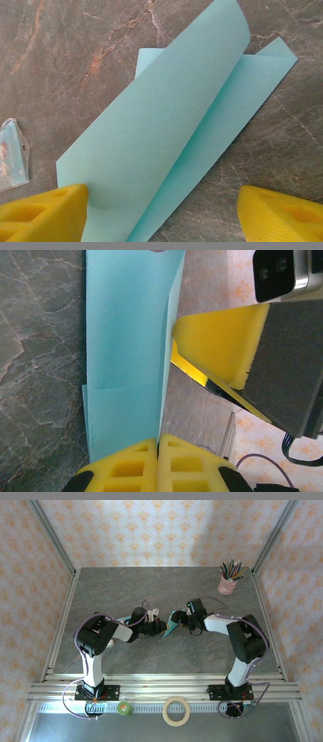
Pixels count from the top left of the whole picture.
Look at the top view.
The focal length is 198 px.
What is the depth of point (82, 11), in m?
0.16
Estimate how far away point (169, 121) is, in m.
0.09
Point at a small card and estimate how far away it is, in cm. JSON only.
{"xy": [10, 156], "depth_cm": 26.6}
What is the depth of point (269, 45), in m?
0.08
